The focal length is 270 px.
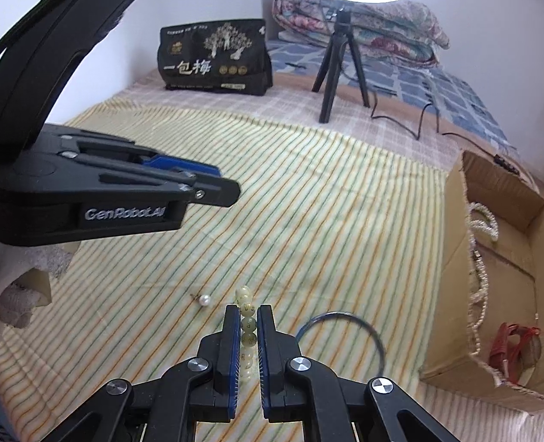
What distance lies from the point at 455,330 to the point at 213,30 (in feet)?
1.78

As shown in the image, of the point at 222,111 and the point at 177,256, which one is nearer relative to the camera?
the point at 177,256

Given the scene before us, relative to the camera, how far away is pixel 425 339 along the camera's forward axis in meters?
0.17

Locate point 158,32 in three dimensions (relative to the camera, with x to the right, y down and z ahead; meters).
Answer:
(-0.280, -0.510, 0.523)

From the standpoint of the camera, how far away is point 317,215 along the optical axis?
0.24 meters

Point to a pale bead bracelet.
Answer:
(247, 298)

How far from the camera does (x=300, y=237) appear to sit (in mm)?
225

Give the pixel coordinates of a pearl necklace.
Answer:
(479,259)

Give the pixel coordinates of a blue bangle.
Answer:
(334, 314)

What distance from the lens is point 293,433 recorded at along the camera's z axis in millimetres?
124

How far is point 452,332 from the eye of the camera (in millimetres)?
130

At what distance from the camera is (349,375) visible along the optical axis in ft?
0.49

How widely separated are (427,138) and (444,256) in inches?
10.43

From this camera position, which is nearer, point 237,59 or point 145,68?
point 237,59

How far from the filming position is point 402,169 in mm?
301

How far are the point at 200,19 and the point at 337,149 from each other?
69.0 centimetres

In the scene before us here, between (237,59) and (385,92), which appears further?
(385,92)

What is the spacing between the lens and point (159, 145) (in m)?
0.32

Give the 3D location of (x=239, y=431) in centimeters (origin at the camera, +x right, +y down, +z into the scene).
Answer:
(-1.7, 12.8, 12.4)

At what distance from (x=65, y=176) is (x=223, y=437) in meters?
0.16
